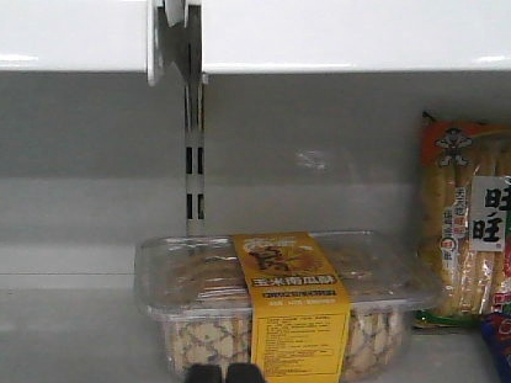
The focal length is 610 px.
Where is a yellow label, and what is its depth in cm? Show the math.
Location: (287, 306)
Edges: (253, 316), (350, 302)
Size in pixels = √((350 - 253)² + (316 - 302)²) = 98 px
Real size ≈ 7.2 cm
Distance from the camera = focal length · real size / size in pixels = 610 · 7.2 / 98 = 44.8 cm
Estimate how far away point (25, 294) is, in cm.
65.9
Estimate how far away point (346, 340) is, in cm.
46.1
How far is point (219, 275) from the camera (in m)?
0.493
